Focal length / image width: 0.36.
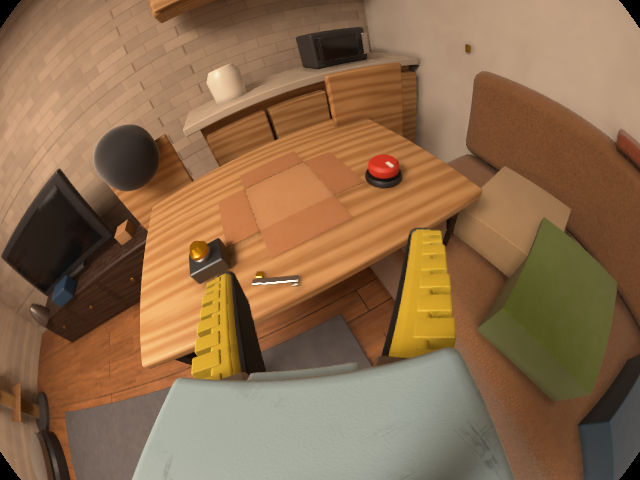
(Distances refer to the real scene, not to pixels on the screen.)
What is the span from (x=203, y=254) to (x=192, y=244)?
3.9 cm

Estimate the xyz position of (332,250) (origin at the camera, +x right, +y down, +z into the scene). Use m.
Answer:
(0.028, 0.023, 0.511)

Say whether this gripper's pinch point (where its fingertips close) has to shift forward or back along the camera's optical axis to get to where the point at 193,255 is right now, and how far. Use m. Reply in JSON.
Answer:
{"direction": "forward", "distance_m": 0.340}

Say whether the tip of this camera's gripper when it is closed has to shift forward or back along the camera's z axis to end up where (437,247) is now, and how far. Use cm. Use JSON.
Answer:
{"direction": "back", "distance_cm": 4.0}

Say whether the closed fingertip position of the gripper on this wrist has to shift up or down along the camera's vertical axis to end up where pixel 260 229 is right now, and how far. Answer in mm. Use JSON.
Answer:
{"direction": "up", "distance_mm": 47}

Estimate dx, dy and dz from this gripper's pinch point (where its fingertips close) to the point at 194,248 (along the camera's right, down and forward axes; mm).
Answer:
(-289, 0, 337)

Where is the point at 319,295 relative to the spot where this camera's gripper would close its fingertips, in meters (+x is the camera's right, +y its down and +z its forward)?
(-0.004, 0.283, 1.094)

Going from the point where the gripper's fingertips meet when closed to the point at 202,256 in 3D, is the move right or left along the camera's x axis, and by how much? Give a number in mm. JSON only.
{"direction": "left", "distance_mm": 272}

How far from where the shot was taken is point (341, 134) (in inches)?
33.17

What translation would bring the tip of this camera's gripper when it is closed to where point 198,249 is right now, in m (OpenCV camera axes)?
(-0.280, 0.003, 0.340)

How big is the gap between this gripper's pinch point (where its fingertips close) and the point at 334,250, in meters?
0.37

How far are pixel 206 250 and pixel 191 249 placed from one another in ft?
0.12

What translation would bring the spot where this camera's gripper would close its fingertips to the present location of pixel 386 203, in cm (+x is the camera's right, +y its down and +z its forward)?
(16.8, -11.2, 42.8)

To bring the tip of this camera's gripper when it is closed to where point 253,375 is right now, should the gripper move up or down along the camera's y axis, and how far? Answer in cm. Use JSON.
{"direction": "down", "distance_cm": 1.9}

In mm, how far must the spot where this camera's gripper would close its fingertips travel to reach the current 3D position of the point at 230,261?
470

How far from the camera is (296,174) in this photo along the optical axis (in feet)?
2.35

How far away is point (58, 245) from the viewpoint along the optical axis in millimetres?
883

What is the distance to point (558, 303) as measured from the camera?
0.37 metres

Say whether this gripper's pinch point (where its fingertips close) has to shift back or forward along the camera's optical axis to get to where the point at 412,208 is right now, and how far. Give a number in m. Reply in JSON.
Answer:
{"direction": "forward", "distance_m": 0.401}

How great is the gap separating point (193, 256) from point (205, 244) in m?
0.04
